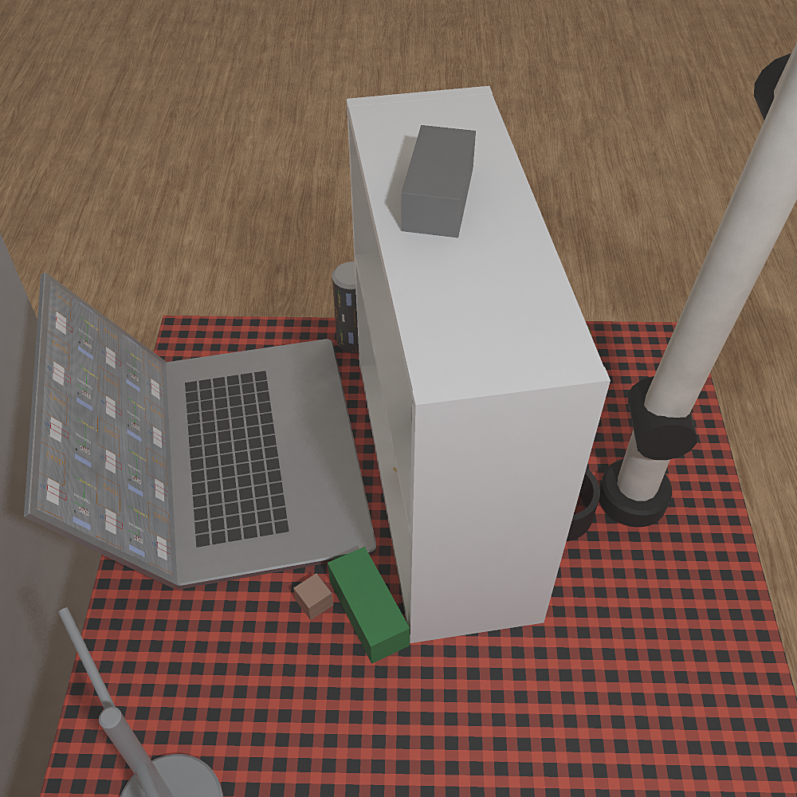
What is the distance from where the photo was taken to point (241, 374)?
126.3cm

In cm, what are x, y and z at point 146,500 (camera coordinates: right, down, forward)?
(-29.9, 12.0, 108.0)

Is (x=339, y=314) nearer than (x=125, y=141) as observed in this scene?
Yes

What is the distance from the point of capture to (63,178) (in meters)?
2.569

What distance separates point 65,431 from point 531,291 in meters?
0.547

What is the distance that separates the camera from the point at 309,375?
49.64 inches

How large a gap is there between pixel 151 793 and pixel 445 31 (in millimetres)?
2832

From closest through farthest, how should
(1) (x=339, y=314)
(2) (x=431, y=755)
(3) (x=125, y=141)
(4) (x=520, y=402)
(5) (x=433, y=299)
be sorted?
(4) (x=520, y=402) → (5) (x=433, y=299) → (2) (x=431, y=755) → (1) (x=339, y=314) → (3) (x=125, y=141)

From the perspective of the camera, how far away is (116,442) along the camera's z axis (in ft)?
3.550

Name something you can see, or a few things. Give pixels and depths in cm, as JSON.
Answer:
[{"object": "laptop", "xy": [190, 452], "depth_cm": 117.6}]

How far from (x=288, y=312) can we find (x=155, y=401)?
1055 millimetres

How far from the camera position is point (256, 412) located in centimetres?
121.8

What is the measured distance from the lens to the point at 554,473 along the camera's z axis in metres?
0.802

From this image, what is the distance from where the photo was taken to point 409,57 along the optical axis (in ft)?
9.771

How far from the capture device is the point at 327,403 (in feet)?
4.032

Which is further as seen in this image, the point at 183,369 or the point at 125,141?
the point at 125,141

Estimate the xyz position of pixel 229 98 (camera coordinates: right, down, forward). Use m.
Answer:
(-0.525, -0.930, 2.827)

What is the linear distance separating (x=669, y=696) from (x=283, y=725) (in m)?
0.415
